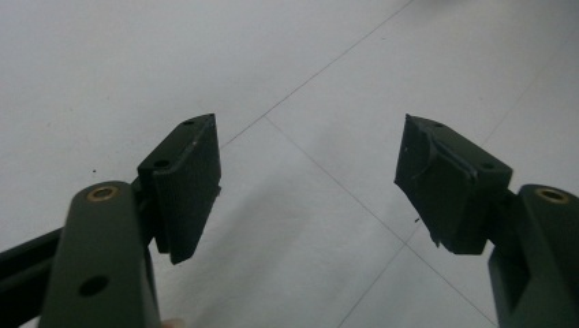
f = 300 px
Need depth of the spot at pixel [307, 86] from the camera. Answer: 16.6 cm.
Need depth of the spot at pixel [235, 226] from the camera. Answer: 13.1 cm.
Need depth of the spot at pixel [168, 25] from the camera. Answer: 18.0 cm.
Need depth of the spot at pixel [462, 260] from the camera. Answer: 12.9 cm.
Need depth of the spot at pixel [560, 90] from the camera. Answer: 17.4 cm.
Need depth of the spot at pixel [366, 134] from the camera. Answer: 15.5 cm.
